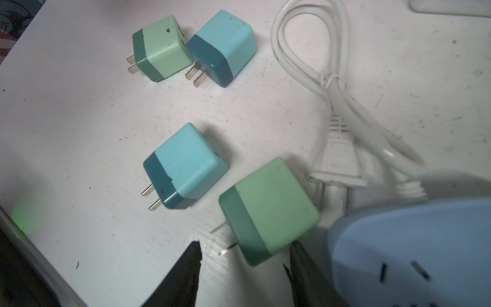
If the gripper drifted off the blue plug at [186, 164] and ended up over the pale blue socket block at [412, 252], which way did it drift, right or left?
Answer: right
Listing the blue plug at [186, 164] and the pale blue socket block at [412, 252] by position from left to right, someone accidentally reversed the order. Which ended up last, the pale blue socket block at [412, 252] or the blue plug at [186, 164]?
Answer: the blue plug
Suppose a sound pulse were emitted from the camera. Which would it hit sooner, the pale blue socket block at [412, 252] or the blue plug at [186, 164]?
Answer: the pale blue socket block
